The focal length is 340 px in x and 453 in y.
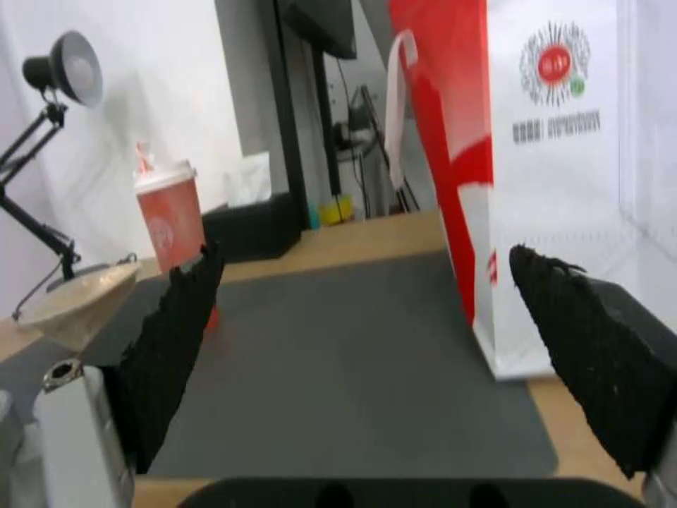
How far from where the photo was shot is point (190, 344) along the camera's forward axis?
9.4 centimetres

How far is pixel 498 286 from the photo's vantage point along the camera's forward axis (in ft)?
0.955

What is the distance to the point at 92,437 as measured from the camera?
0.193 feet

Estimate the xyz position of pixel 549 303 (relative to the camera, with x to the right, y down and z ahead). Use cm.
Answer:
(6.3, 1.1, 10.2)

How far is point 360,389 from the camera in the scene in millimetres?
342

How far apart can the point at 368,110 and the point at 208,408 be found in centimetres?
245.9

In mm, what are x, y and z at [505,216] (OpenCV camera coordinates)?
(135, -23, 279)

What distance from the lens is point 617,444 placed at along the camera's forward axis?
0.083 meters

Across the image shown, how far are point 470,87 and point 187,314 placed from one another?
0.872ft

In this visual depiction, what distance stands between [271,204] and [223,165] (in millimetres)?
275

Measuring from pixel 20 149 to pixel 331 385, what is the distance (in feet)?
4.061

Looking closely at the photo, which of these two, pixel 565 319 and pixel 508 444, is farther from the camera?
pixel 508 444

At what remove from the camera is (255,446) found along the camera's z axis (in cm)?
30.6

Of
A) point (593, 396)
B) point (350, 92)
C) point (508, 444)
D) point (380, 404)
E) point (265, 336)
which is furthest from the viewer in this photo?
point (350, 92)

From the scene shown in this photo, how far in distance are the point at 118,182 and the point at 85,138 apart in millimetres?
140

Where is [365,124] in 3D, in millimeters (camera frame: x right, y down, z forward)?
(197, -731, 2595)

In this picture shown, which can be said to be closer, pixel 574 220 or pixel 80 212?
pixel 574 220

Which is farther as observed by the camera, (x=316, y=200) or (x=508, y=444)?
(x=316, y=200)

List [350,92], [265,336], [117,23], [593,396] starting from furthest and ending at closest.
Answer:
[350,92] > [117,23] > [265,336] > [593,396]

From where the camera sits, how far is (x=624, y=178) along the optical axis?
248 millimetres

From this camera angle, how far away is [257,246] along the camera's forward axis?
0.777 meters

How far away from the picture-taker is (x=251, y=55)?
1013 millimetres

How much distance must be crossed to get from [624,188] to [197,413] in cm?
41.0
